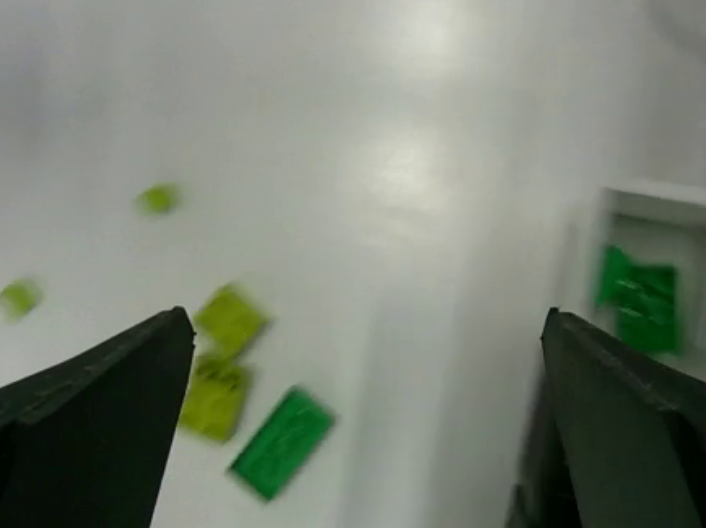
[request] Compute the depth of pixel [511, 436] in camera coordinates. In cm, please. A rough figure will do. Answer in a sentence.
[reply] The distance between the lens and pixel [511, 436] is 36cm.
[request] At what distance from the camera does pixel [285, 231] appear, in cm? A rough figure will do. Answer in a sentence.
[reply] Pixel [285, 231] lies at roughly 38cm from the camera.
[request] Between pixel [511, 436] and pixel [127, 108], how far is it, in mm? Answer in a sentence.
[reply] The estimated distance from pixel [511, 436] to pixel [127, 108] is 298mm.
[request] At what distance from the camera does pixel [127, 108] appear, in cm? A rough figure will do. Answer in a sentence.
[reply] Relative to the camera, pixel [127, 108] sits at a depth of 39cm.
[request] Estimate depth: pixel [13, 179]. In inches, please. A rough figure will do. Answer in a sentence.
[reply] The camera sees pixel [13, 179] at a depth of 16in.
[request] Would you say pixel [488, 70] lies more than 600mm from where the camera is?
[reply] No.
